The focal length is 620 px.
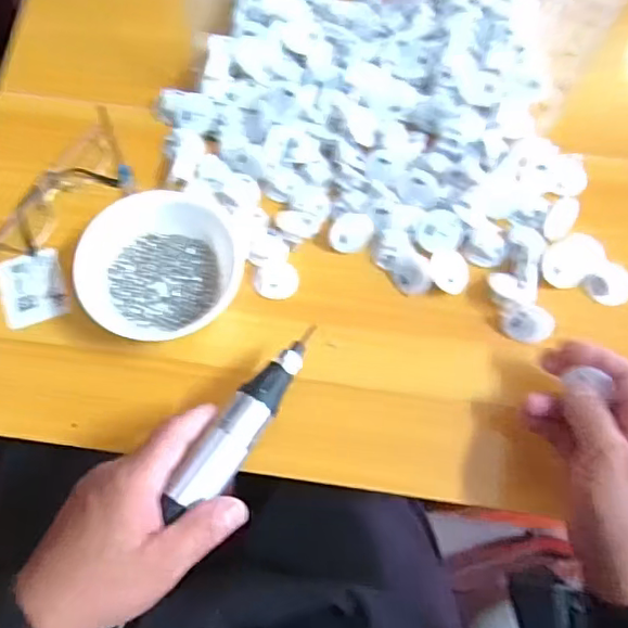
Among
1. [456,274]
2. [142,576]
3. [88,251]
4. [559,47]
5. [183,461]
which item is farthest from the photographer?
[559,47]

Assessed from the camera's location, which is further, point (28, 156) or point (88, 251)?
point (28, 156)

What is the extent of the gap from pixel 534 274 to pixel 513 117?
138mm

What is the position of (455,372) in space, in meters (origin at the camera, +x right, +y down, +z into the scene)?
(0.103, 0.045, 0.475)

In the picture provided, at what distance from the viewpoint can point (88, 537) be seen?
31.4 centimetres

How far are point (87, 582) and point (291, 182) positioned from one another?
34.0 centimetres

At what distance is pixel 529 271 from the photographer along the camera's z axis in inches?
19.45

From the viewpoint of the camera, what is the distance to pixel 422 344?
0.48 meters

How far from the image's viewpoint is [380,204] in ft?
1.66

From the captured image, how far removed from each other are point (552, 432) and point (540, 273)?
12.1 centimetres

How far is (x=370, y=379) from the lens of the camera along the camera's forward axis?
0.48 m

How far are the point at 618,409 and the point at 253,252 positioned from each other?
275 millimetres

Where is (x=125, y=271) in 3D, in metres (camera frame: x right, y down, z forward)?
(-0.147, -0.032, 0.471)

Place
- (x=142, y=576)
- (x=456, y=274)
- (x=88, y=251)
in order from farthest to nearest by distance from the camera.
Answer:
(x=456, y=274), (x=88, y=251), (x=142, y=576)

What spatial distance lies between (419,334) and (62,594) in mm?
306

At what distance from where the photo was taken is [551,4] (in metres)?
0.55

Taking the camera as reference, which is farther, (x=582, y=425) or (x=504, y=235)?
(x=504, y=235)

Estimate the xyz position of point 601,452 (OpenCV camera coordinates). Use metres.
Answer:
(0.170, 0.085, 0.389)

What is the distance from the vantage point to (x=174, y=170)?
1.651 feet

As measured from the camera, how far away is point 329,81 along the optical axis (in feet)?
1.72

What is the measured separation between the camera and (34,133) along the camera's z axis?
0.51 m

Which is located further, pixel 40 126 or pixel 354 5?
pixel 354 5

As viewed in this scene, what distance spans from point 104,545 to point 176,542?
39 millimetres
